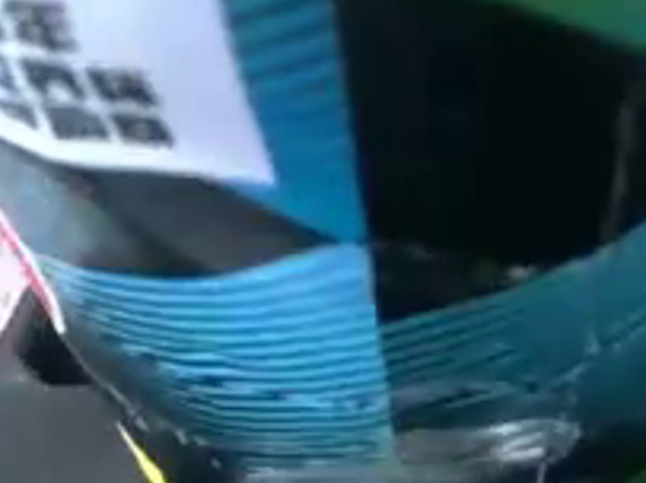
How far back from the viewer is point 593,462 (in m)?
0.072

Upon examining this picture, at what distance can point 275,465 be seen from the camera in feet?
0.233

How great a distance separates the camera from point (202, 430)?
0.070 meters

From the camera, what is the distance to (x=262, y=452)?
7.0 centimetres

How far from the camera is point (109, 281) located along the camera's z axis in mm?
59

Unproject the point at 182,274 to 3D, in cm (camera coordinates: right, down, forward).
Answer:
(-0.7, 0.2, 5.6)

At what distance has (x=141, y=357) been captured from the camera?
2.55 inches

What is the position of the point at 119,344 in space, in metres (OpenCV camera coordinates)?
(-0.012, 0.006, 0.065)

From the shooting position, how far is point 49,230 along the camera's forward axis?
0.058 meters

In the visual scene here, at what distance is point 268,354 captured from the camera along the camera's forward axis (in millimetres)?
60
